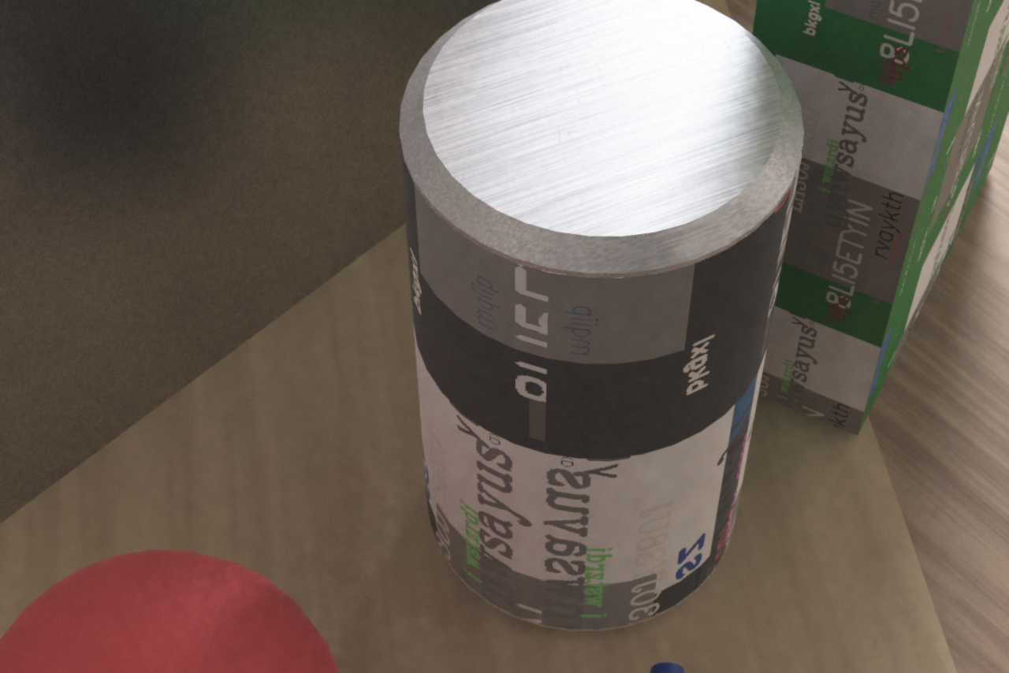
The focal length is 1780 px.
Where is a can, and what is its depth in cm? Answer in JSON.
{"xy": [593, 294], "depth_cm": 27.5}
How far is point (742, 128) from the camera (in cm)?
28.4
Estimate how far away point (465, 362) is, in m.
0.30
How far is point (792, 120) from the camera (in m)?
0.29
